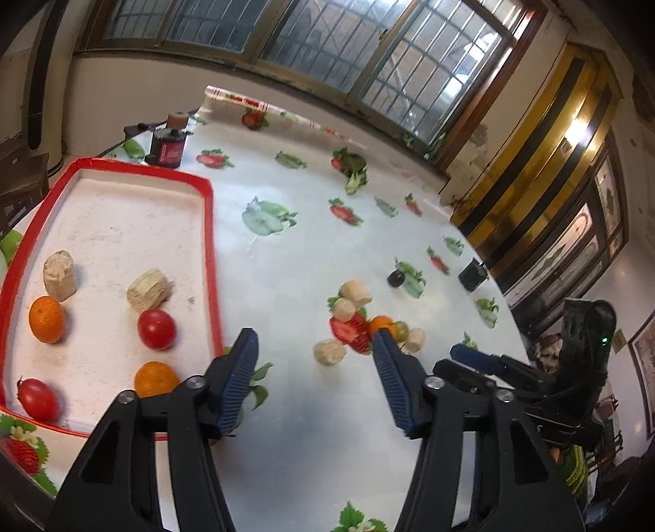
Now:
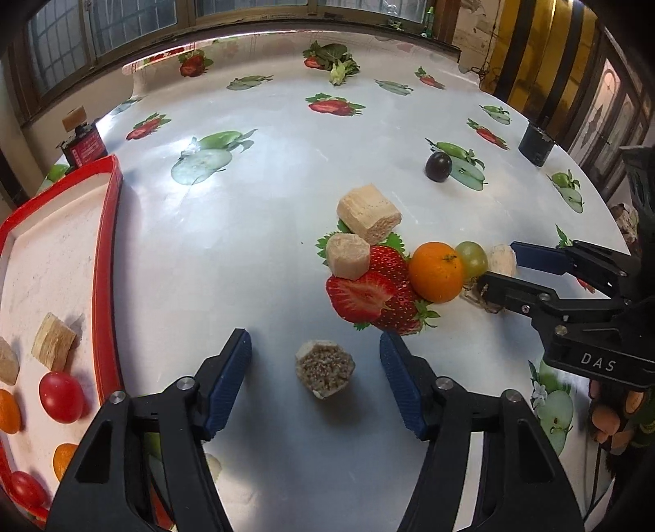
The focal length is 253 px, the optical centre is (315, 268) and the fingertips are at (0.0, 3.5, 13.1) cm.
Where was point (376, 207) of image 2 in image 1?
[362, 291]
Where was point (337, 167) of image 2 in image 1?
[341, 262]
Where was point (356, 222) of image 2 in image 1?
[351, 295]
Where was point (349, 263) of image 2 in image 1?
[345, 313]
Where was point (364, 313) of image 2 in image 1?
[345, 339]
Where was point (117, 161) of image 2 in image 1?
[212, 189]
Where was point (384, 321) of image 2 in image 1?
[353, 345]
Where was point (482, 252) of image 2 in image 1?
[407, 328]
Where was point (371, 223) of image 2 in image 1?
[358, 298]
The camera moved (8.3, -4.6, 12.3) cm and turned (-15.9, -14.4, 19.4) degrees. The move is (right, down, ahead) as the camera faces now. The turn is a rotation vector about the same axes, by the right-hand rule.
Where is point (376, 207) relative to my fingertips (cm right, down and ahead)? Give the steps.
Match in image 1: (362, 291)
Lens distortion: small
Without the rotation = (362, 291) rotated by (15.9, 14.4, -19.4) degrees = (427, 189)
Shift in x = 427 - 376 = 51 px
Pixels from centre = 427 - 315 = 112 px
Depth = (focal length * move right - pixels from centre * move ahead) / shift = (253 * 8.3 - 112 * 12.3) / 51 = (2099.9 - 1377.6) / 51 = 722.3 / 51 = 14.2 cm
Right of the camera ≈ 3.6 cm
Down from the camera ≈ -3.5 cm
Offset = (right, down, depth) - fingertips = (3.6, -3.5, 14.2) - (0.0, 3.5, 13.1) = (3.6, -7.0, 1.1) cm
Between the fingers? no
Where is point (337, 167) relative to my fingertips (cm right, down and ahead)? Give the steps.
Match in image 1: (341, 262)
Lens distortion: small
Without the rotation = (341, 262) rotated by (15.9, 14.4, -19.4) degrees = (394, 167)
Shift in x = 394 - 337 = 57 px
Pixels from centre = 394 - 315 = 79 px
Depth = (focal length * move right - pixels from centre * move ahead) / shift = (253 * 8.3 - 79 * 12.3) / 57 = (2099.9 - 971.7) / 57 = 1128.2 / 57 = 19.8 cm
Right of the camera ≈ 1.8 cm
Down from the camera ≈ -8.4 cm
Offset = (right, down, depth) - fingertips = (1.8, -8.4, 19.8) - (0.0, 3.5, 13.1) = (1.8, -11.9, 6.7) cm
Between the fingers? no
